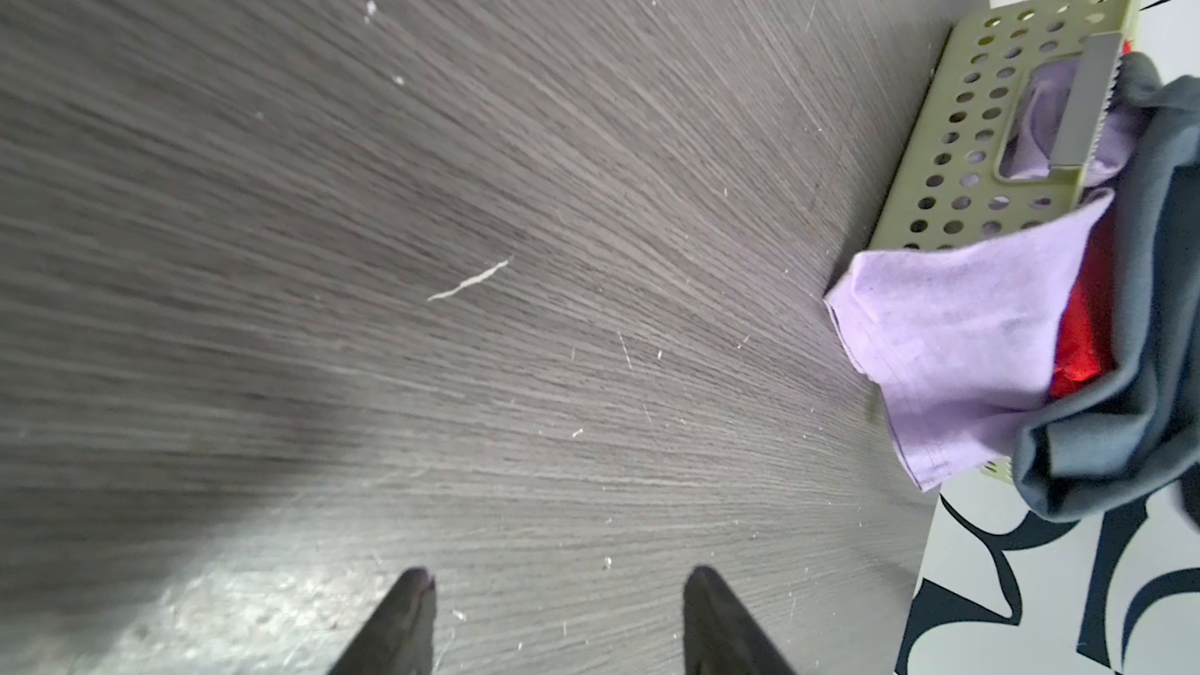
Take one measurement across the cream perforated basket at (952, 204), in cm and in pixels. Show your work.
Physical size ≈ 10.1 cm
Edge pixels: (932, 80), (1095, 142)
Apparent size = √((1095 − 932)² + (142 − 80)²) = 174 px
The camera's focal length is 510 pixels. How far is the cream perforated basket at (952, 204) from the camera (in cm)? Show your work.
Distance from the camera = focal length × physical size / apparent size = 510 × 10.1 / 174 = 29.6 cm
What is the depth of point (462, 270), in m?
0.123
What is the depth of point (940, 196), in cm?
28.3
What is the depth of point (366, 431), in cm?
11.3
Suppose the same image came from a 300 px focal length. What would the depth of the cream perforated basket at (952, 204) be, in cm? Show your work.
Distance from the camera = focal length × physical size / apparent size = 300 × 10.1 / 174 = 17.4 cm
